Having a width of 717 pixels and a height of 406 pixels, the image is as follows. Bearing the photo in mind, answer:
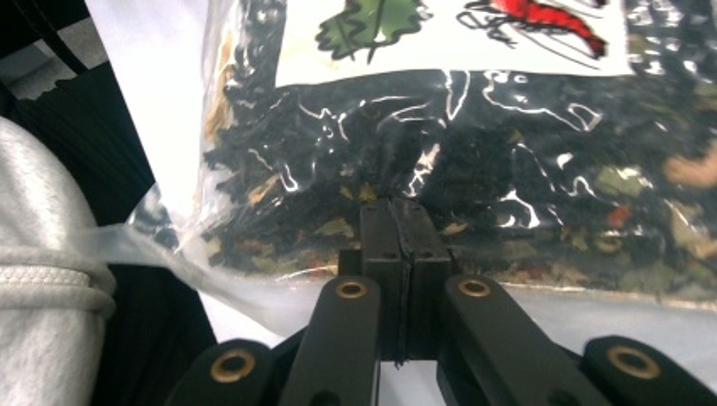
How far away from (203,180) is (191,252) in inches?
1.32

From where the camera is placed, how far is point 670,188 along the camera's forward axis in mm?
91

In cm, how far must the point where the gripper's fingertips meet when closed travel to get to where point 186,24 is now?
15.4

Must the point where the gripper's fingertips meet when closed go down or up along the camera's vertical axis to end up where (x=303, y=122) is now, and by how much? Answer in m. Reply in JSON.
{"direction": "up", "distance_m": 0.029}

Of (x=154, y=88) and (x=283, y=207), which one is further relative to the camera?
(x=154, y=88)

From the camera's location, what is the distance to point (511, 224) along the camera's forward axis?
9.6 centimetres

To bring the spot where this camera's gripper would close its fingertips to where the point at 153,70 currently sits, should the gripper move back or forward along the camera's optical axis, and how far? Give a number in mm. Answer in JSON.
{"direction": "forward", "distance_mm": 59}

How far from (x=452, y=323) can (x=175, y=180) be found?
11.9 centimetres

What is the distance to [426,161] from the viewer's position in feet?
0.319

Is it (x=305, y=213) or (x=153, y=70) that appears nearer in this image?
(x=305, y=213)

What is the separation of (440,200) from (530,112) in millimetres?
33

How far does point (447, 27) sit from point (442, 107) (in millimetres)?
27

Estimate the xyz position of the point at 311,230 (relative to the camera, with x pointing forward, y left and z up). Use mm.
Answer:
(101, 13, -8)

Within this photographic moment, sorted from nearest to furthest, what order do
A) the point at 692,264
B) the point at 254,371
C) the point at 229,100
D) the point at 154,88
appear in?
the point at 254,371 → the point at 692,264 → the point at 229,100 → the point at 154,88

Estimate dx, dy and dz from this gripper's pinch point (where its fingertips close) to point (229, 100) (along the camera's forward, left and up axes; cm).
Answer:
(0.6, 5.0, 3.9)

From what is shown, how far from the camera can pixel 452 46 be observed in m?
0.103

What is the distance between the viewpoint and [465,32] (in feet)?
0.345

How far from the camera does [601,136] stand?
0.095 metres

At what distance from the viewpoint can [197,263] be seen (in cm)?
10.4

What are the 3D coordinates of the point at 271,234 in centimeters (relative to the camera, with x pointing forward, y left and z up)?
(10.0, 2.4, -0.9)

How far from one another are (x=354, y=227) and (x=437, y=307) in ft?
0.114

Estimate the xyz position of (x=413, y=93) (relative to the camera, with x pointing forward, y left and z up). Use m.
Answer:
(0.100, -0.015, 0.030)

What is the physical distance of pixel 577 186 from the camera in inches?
3.71

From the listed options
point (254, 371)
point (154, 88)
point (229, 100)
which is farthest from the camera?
point (154, 88)

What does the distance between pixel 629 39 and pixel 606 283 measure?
2.65 inches

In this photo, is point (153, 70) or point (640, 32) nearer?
point (640, 32)

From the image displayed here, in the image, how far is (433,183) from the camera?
9.7cm
